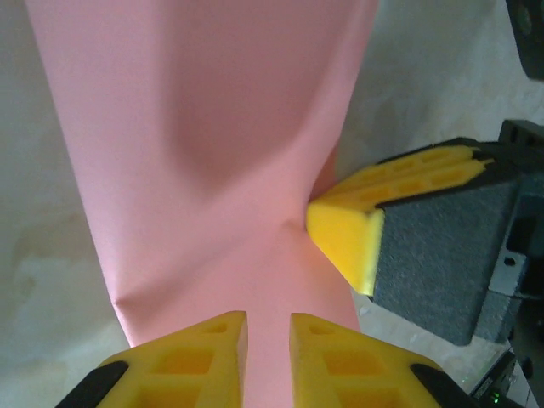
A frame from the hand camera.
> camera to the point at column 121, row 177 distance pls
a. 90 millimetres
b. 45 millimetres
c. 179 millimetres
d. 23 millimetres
a
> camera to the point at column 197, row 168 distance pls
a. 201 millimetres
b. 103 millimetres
b
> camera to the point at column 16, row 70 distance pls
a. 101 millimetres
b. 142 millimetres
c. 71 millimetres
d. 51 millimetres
c
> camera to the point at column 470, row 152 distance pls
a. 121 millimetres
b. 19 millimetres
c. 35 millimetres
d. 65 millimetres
a
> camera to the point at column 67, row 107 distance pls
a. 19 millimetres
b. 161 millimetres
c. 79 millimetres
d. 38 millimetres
c
